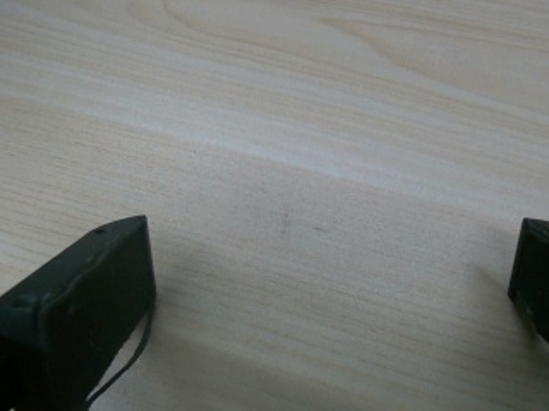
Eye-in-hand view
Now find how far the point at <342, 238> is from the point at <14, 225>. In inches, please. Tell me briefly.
Looks like 3.9 inches.
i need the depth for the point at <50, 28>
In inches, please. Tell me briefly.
Estimated at 6.2 inches.
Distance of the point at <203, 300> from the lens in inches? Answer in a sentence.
The depth is 4.1 inches.
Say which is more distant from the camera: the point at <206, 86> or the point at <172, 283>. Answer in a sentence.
The farther one is the point at <206, 86>.
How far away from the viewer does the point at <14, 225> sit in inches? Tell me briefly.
Roughly 4.6 inches from the viewpoint.
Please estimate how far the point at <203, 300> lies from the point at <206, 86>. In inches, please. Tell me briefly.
~3.1 inches
